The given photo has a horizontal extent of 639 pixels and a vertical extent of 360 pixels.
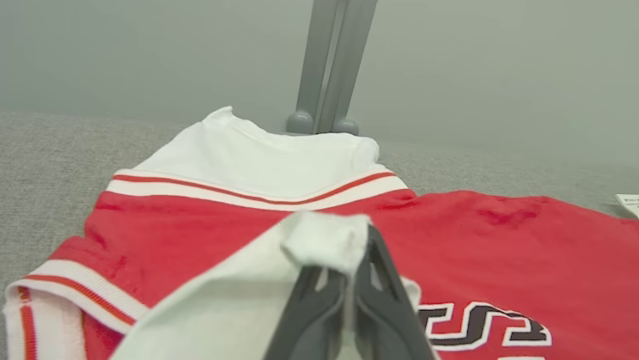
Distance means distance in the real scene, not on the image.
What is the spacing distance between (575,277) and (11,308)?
0.860ft

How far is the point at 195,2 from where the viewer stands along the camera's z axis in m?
0.519

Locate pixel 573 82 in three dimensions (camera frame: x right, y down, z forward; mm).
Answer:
(408, -157, 668)

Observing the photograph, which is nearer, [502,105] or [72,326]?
[72,326]

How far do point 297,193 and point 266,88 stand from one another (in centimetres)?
39.4

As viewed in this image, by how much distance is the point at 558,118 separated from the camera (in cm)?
70.4

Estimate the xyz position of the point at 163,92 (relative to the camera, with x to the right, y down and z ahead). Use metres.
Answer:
(-0.207, -0.116, 0.575)

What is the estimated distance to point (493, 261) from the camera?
0.710ft

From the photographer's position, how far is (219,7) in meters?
0.527

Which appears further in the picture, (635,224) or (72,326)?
(635,224)

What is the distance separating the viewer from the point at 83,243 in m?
0.168

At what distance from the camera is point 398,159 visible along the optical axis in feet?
1.036

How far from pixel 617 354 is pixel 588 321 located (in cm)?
1.9

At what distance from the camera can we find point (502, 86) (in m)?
0.648

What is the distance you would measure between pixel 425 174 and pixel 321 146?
0.261 ft

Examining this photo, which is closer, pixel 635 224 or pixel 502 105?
pixel 635 224

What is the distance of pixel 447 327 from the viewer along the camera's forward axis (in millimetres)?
173

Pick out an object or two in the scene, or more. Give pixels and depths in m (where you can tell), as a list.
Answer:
- sleeve cloth (309, 242)
- grey metal post (339, 23): 0.562 m
